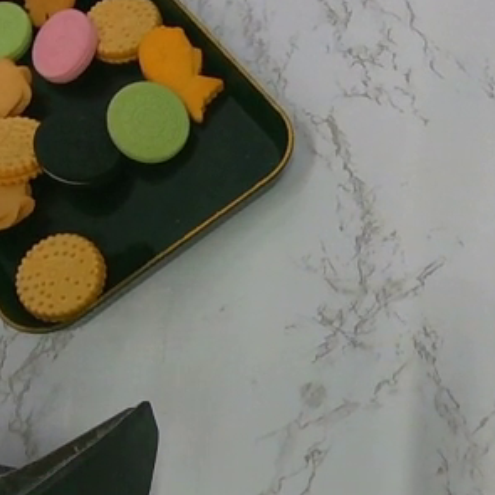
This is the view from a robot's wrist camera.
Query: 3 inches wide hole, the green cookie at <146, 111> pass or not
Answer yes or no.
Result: Yes
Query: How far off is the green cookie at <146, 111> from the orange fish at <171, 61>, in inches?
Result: 1.5
